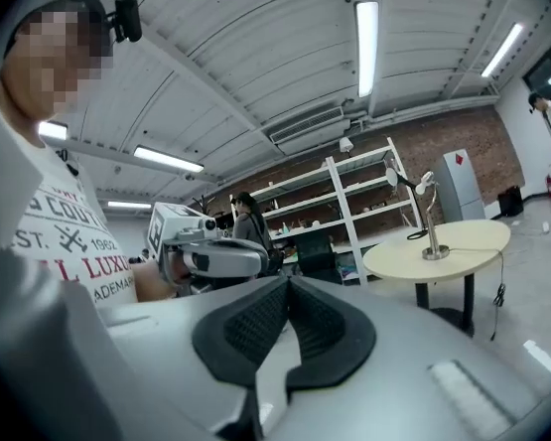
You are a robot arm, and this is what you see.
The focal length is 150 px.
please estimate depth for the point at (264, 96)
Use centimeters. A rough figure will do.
Roughly 156 cm.
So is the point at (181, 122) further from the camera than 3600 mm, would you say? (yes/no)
No.
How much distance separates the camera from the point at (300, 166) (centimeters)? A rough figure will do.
About 278 cm.
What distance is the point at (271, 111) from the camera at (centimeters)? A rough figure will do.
About 186 cm from the camera.
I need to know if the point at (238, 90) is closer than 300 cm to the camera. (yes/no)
Yes.
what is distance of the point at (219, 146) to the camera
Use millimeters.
Estimated at 2453 mm.
